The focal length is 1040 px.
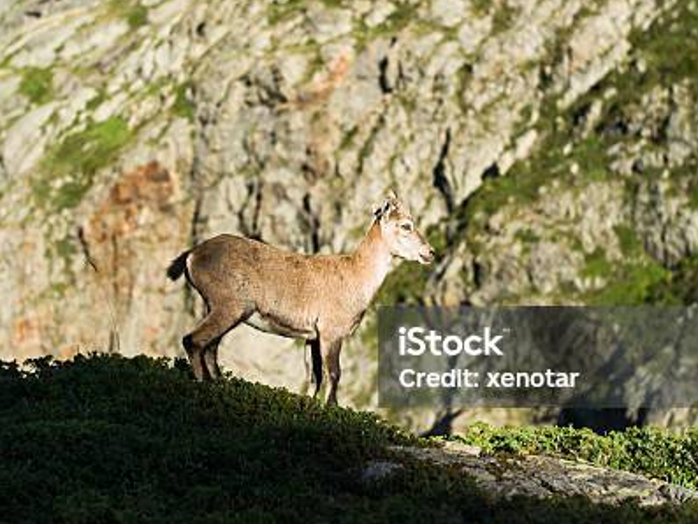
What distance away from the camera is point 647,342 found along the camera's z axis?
60.0 metres

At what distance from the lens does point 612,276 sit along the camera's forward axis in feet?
214

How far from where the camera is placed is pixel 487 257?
68.4 meters

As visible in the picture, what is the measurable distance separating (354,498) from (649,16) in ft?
227

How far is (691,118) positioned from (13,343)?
50.7 metres

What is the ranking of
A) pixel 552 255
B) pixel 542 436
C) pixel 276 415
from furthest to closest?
pixel 552 255, pixel 542 436, pixel 276 415

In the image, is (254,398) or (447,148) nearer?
(254,398)

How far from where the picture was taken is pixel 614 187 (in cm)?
6752

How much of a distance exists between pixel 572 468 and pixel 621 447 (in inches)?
196

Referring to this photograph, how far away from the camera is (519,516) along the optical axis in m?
13.1

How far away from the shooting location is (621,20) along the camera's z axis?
249 feet

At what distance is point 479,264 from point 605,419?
14570 mm

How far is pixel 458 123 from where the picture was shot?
7520 cm

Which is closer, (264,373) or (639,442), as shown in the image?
(639,442)

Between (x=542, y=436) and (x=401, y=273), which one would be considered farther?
(x=401, y=273)

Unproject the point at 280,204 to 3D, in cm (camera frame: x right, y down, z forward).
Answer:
(-507, -423, 7669)

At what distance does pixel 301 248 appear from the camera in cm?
7562

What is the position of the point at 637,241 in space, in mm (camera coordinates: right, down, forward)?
(17850, -1274, 65853)

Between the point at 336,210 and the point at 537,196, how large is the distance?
47.7 ft

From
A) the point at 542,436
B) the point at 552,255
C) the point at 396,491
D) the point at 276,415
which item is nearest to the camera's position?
the point at 396,491

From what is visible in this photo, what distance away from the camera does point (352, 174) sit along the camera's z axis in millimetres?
75669

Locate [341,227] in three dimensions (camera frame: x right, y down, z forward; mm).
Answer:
(-514, -2456, 74462)

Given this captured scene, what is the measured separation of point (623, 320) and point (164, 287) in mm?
32240
